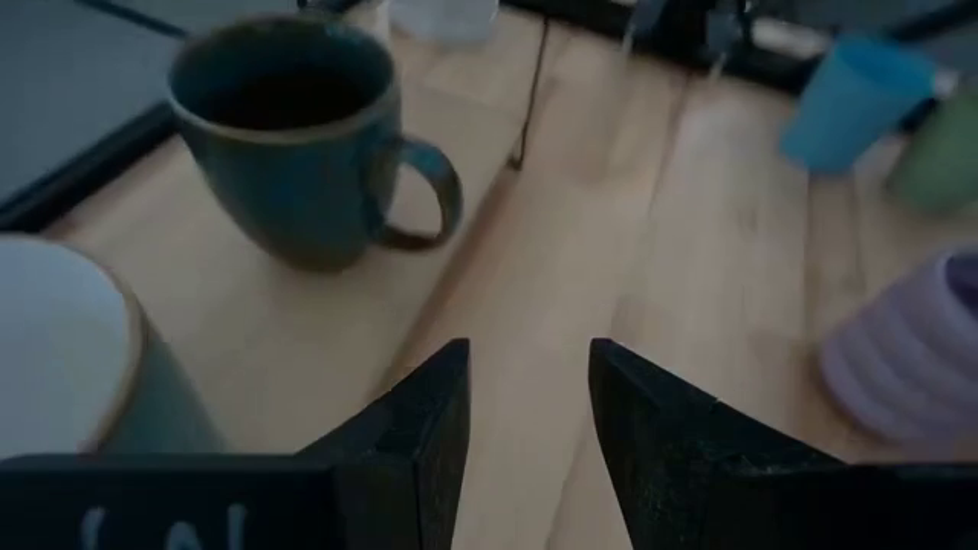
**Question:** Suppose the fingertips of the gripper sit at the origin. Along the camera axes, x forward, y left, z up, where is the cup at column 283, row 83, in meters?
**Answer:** [0.145, 0.118, 0.121]

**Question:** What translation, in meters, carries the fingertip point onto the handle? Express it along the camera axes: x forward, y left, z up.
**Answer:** [0.102, 0.040, 0.072]

